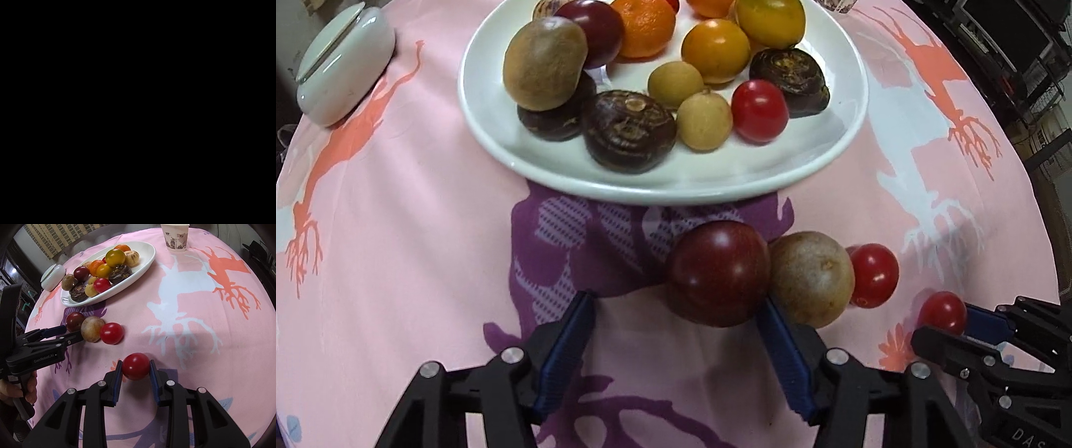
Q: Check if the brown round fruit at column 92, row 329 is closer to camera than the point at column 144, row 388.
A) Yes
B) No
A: B
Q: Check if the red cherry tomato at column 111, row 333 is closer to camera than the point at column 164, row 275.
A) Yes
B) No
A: A
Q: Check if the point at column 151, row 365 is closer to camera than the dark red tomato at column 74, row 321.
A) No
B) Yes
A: B
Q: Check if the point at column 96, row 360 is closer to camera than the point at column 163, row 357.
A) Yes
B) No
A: B
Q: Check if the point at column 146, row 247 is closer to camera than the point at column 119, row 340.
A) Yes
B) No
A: B
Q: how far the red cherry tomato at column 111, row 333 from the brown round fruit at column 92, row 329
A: 3 centimeters
